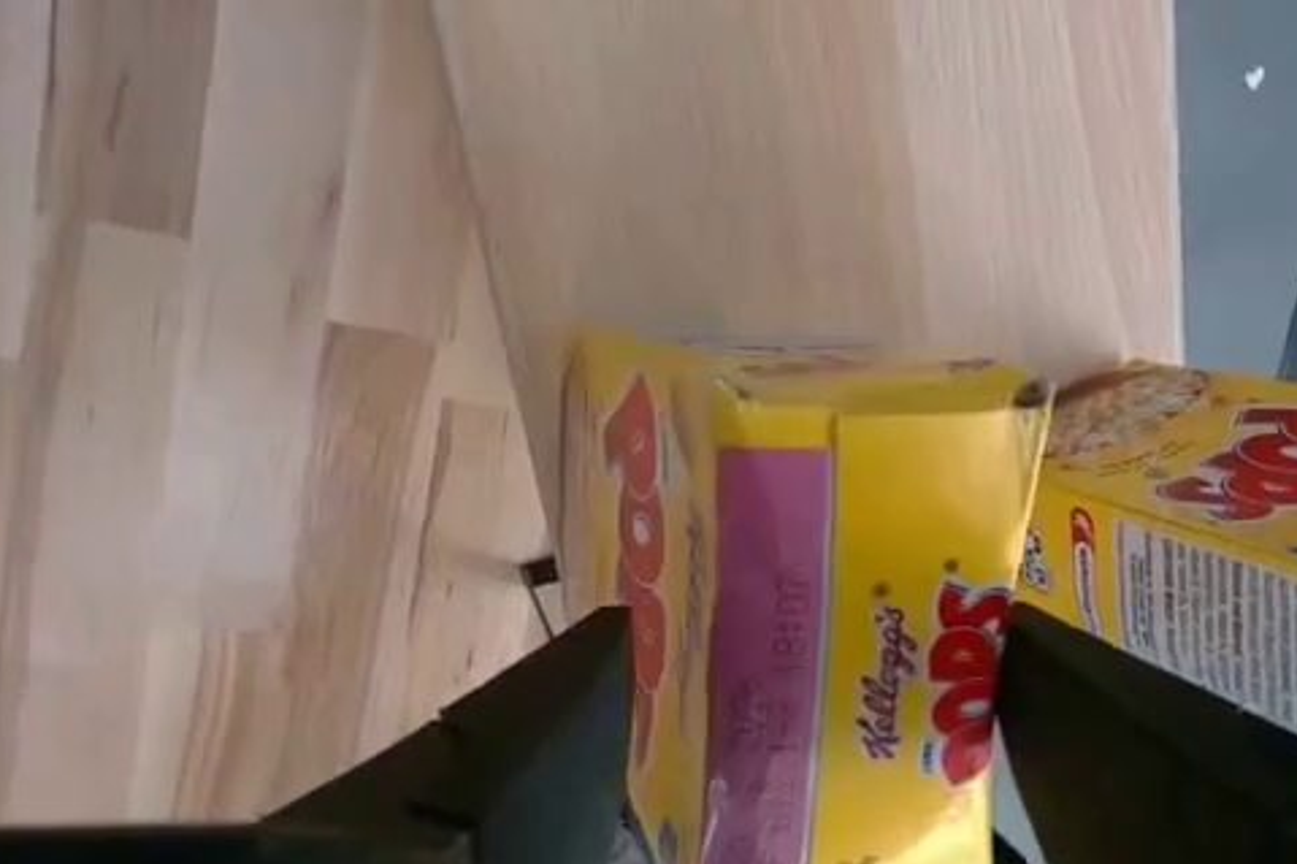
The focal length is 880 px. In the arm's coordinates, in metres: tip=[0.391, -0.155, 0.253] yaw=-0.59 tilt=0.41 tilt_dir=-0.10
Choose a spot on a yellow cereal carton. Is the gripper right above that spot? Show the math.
Yellow cereal carton: at (797, 486)
Going straight down, the gripper lands at: (825, 639)
Error right in the image ≈ -0.008 m
Error up in the image ≈ 0.021 m
Image right, in the arm's axes = (cos(yaw), sin(yaw)) = (cos(-0.59), sin(-0.59)) = (0.831, -0.556)
Image up, in the arm's axes = (-sin(yaw), cos(yaw)) = (0.556, 0.831)
Move = error right × image right + error up × image up = -0.008 × (0.831, -0.556) + 0.021 × (0.556, 0.831) = (0.005, 0.022) m
New position = tip + move = (0.391, -0.155) + (0.005, 0.022) = (0.396, -0.133) m
Length of the move = √(0.005² + 0.022²) = 0.023 m
Lined up (within 0.02 m)? 0.023 ≥ 0.02, so no
